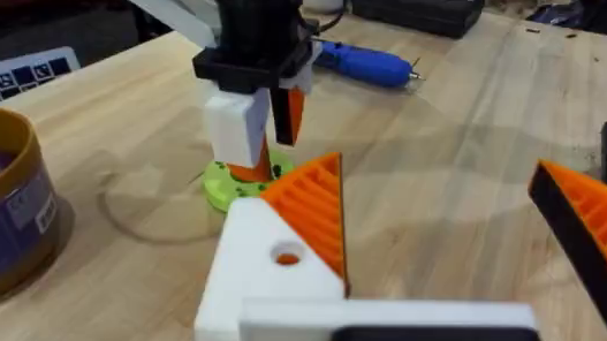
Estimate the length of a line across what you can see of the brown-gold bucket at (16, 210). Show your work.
Physical size ≈ 13.3 cm
Opposite edges: (16, 113), (16, 285)
Size in the image = 285 - 113 = 172 px
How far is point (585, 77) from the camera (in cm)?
66.9
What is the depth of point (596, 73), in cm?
68.7
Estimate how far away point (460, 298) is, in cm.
33.0
